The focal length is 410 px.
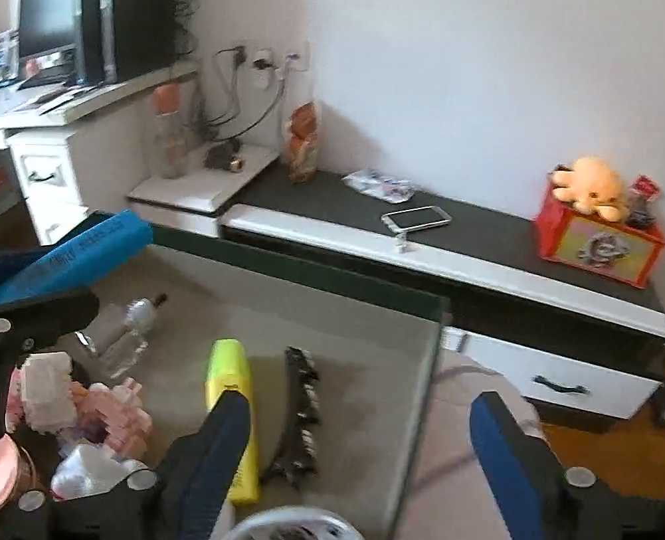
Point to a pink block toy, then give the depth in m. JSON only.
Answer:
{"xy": [100, 404], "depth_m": 0.186}

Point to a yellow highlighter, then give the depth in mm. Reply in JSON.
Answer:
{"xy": [227, 371], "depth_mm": 224}

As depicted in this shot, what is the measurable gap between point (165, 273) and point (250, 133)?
1012 millimetres

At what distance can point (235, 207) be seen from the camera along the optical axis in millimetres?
1015

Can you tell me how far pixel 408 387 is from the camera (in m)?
0.24

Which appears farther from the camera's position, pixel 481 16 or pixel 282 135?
pixel 282 135

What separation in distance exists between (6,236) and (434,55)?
78.33 inches

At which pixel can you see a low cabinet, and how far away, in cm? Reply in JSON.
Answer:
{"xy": [432, 251], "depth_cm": 90.8}

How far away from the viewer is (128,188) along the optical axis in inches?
39.63

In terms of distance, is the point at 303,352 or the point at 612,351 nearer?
the point at 303,352

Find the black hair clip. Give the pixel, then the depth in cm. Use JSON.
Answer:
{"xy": [299, 410], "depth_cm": 21.6}

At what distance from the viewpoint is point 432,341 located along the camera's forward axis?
24.1 cm

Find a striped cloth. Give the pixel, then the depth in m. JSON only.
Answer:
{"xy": [471, 537], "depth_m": 0.167}

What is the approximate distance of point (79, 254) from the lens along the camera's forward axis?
139mm

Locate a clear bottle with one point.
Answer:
(126, 331)

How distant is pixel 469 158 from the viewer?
1.05m

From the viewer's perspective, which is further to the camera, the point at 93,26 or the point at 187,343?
the point at 93,26

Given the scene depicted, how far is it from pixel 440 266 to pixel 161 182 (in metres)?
0.76

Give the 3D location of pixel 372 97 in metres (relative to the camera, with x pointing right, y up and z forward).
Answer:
(0.103, 0.470, 1.042)

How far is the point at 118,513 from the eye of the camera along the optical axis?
0.06m

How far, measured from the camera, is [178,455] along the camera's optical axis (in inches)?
3.24

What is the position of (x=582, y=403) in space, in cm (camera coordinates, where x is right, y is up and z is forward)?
(67.5, -35.5, 91.6)

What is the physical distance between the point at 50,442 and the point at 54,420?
0.03 metres
